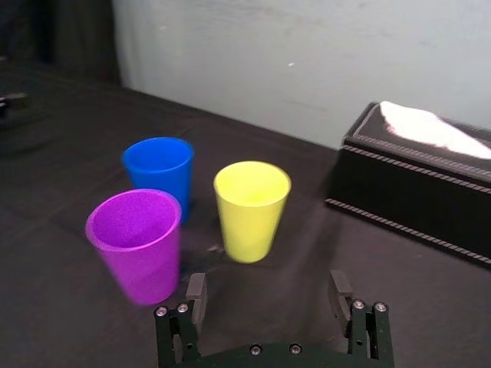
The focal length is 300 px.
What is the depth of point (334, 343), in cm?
23.7
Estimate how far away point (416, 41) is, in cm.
56.8
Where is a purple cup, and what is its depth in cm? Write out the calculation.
Position in the image: (132, 229)
Endpoints: (116, 195), (177, 285)
Size in pixels = √((177 - 116)² + (285 - 195)²) = 109 px
Actual size ≈ 9.2 cm
Distance = focal length × actual size / size in pixels = 300 × 9.2 / 109 = 25.3 cm
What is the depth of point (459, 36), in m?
0.533
